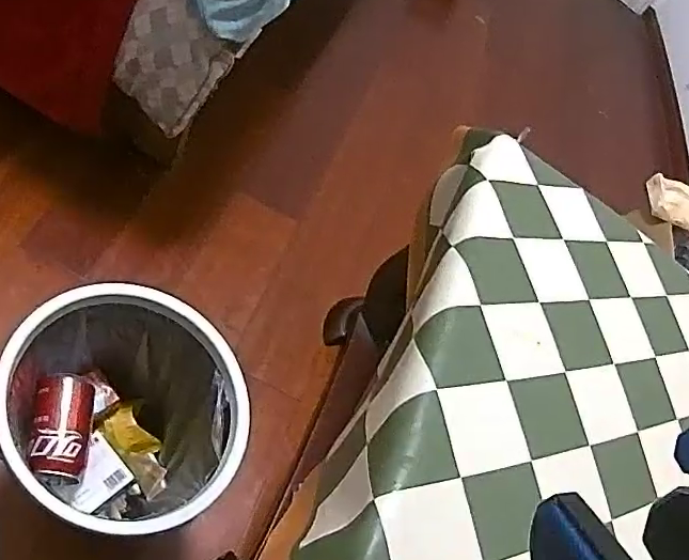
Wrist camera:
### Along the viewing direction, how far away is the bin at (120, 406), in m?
The depth is 0.750 metres.

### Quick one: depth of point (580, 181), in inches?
62.7 inches.

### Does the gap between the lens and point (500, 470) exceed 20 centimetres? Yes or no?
yes

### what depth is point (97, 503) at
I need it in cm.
It's about 64.5 centimetres away.

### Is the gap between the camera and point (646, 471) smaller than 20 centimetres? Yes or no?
no

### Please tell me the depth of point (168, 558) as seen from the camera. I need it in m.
It's roughly 0.766 metres from the lens.

